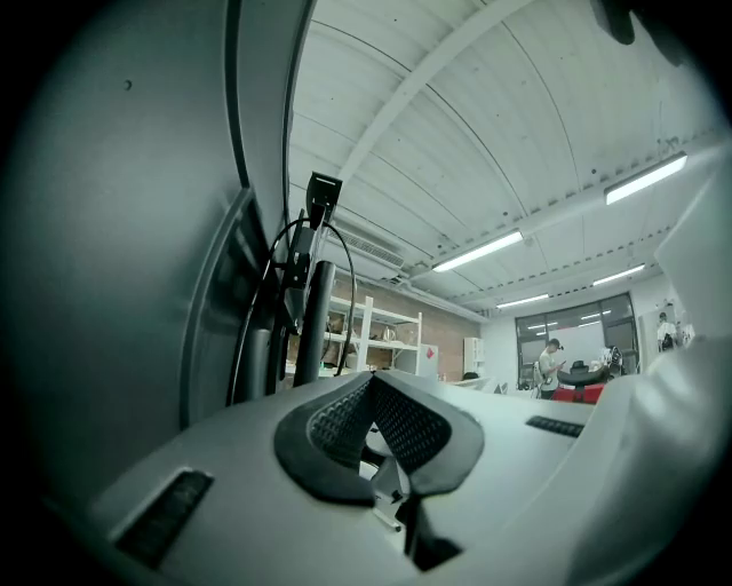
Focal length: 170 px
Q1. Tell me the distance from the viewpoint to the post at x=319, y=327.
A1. Around 36 centimeters.

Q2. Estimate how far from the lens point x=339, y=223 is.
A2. Around 223 centimeters.

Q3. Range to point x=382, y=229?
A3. Around 227 centimeters.

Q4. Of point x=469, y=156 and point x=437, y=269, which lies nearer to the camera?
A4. Point x=469, y=156.

